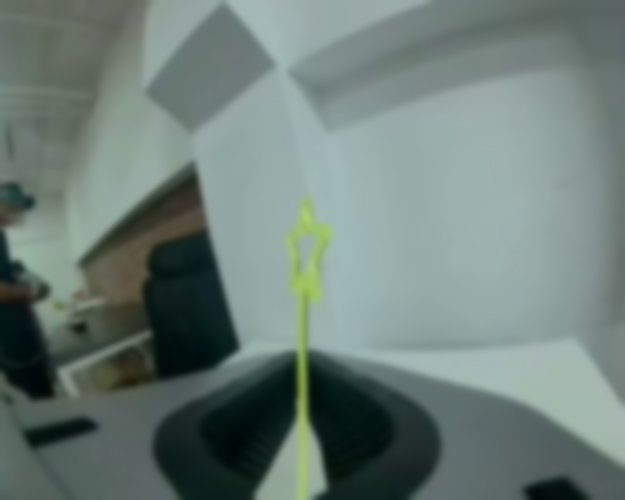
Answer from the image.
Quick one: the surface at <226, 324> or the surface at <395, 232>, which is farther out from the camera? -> The surface at <226, 324>.
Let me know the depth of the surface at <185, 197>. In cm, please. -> Roughly 106cm.
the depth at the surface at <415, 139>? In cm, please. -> Roughly 53cm.
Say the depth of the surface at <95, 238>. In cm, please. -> Roughly 182cm.
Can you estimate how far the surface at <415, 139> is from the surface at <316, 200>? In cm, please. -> Roughly 30cm.
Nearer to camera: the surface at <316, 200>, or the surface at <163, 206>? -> The surface at <316, 200>.
